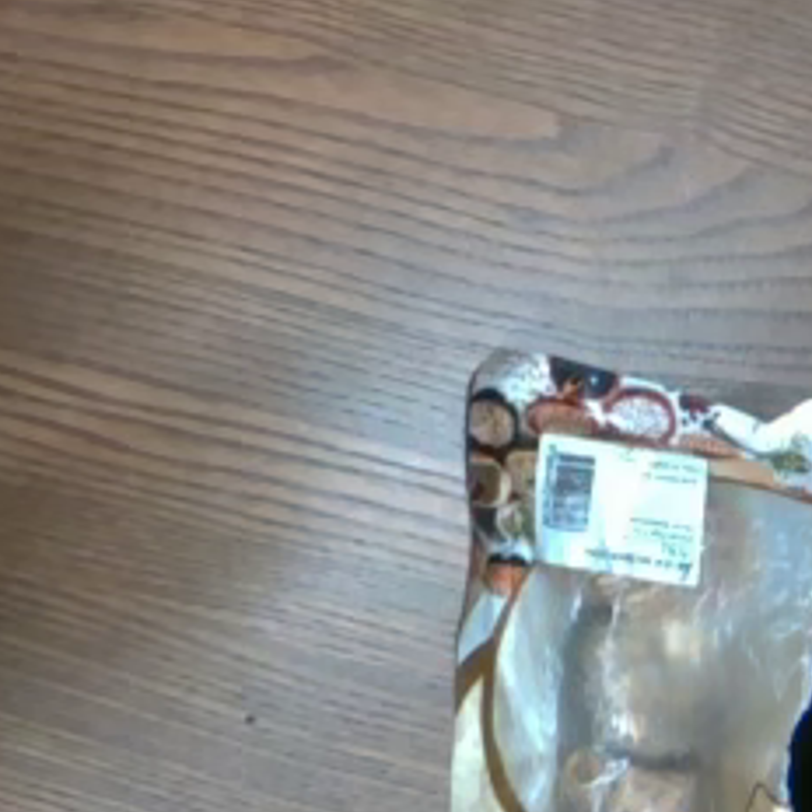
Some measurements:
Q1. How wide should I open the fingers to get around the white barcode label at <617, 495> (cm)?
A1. 4.8

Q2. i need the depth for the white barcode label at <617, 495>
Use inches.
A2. 13.4

